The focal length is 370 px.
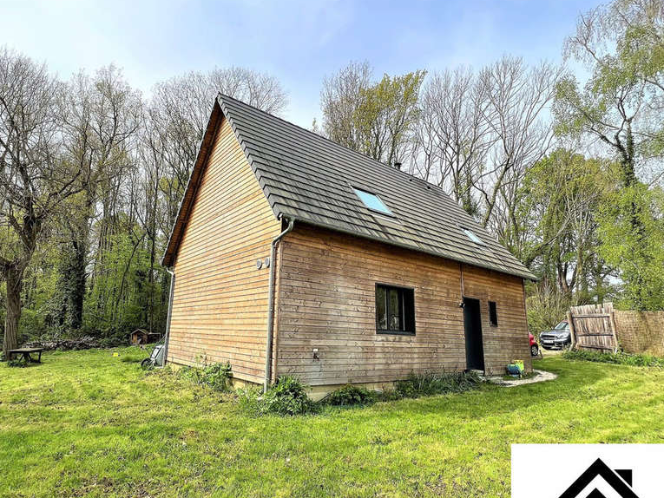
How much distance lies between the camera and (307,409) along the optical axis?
624 cm

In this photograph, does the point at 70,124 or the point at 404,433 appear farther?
the point at 70,124

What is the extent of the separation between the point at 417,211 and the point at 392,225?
2.64m

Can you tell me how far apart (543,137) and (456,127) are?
5089 millimetres

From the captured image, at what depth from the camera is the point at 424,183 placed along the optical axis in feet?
52.3

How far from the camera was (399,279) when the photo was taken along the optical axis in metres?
8.83

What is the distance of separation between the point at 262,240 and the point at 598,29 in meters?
21.7

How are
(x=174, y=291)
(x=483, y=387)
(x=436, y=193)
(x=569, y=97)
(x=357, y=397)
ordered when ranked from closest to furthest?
(x=357, y=397) < (x=483, y=387) < (x=174, y=291) < (x=436, y=193) < (x=569, y=97)

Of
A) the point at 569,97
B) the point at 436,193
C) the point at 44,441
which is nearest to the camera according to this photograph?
the point at 44,441

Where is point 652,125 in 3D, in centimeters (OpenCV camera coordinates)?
(1378, -543, 1808)

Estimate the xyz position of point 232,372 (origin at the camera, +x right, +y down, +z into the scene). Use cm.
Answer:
(-217, 261, 764)

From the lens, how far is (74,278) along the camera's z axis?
1727 cm

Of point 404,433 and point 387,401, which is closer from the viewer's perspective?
point 404,433

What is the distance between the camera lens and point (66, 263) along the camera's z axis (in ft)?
55.9

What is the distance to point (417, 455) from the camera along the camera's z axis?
4.55 m

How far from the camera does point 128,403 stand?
20.3 ft

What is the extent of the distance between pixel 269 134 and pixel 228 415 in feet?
21.7

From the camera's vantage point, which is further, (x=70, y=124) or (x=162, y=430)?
(x=70, y=124)

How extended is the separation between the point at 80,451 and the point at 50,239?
1277 centimetres

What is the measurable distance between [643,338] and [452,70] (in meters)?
17.5

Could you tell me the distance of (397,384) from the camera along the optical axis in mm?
8241

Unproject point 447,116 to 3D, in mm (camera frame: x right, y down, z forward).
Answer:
(7293, -8690, 25360)

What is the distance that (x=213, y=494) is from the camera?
3299 mm
